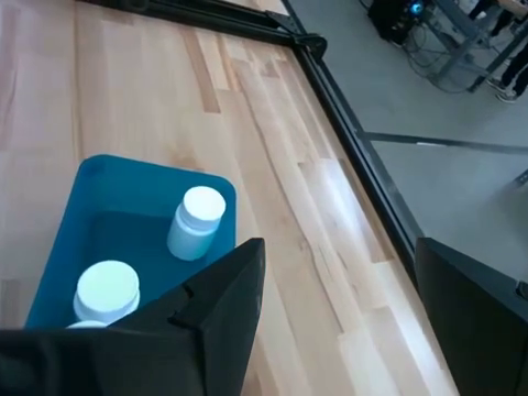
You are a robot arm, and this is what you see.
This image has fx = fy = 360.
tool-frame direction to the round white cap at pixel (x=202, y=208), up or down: down
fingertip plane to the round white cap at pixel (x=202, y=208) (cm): 18.0
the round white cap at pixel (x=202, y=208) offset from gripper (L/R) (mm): 103 to the left
